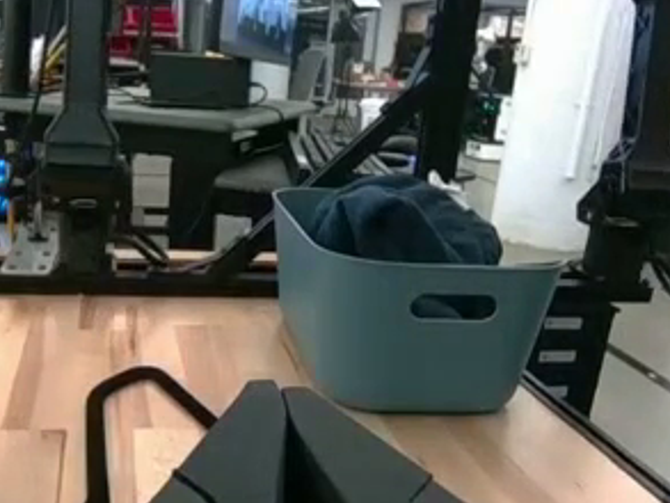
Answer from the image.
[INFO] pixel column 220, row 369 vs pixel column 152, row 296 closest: Pixel column 220, row 369
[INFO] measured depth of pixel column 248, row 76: 133.2 centimetres
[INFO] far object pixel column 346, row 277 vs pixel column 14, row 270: Pixel column 14, row 270
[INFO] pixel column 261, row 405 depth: 9.6 centimetres
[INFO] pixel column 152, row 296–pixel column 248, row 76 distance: 65.2 centimetres
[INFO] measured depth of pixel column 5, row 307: 71.3 centimetres
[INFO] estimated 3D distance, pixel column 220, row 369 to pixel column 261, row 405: 54.8 centimetres
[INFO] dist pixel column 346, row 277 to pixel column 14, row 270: 39.5 centimetres
